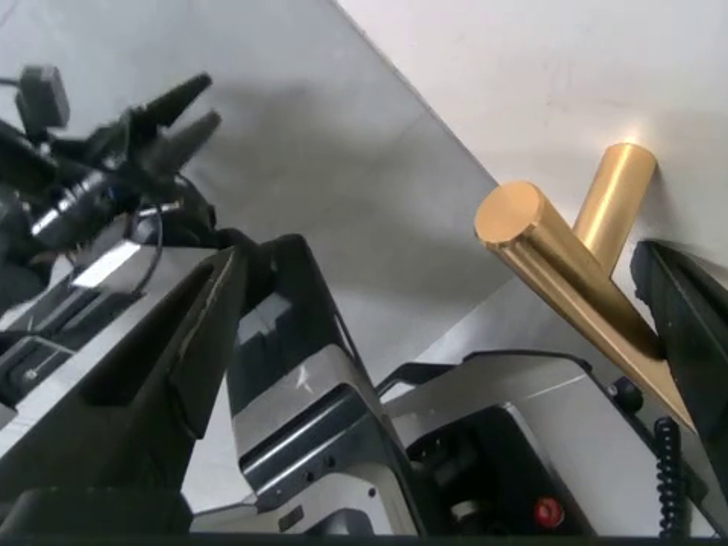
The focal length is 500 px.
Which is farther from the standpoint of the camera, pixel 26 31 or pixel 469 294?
pixel 469 294

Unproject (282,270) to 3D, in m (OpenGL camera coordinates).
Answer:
(-0.104, 0.003, -0.659)

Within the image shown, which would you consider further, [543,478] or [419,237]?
[419,237]

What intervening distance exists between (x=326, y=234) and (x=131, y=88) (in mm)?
316

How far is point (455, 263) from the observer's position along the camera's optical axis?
0.857m

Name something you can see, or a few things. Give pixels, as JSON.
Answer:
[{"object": "handle", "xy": [572, 273]}]

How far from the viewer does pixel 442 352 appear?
0.983 m

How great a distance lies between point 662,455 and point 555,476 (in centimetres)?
12.6

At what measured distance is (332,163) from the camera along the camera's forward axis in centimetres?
67.3

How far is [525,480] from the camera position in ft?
1.994

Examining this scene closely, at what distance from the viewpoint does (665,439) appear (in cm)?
56.2

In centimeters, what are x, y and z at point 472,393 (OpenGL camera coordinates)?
(15.6, -17.3, -70.6)

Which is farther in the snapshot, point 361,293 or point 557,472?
point 361,293

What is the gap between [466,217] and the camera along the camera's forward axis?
0.786 m

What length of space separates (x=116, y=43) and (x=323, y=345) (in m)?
0.382

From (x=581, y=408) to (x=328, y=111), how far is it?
0.505m

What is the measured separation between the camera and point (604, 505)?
23.21 inches

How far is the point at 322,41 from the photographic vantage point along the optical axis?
0.554m
